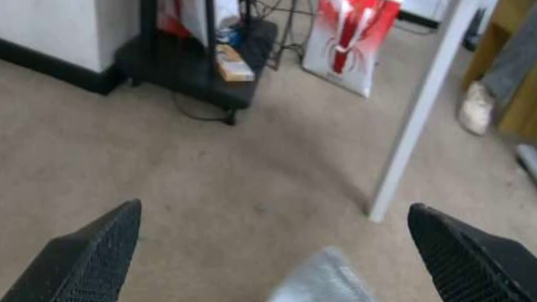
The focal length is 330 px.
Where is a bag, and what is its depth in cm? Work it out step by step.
Pixel: (357, 13)
Edges: (315, 17), (381, 41)
Apparent size = √((381 - 315)² + (41 - 17)²) = 70 px
Actual size ≈ 26.1 cm
Depth = focal length × actual size / apparent size = 330 × 26.1 / 70 = 123.0 cm
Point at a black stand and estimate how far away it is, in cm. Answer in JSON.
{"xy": [161, 58], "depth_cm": 99.7}
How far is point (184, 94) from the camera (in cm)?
103.8
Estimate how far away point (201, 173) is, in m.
0.81
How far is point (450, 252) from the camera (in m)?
0.10
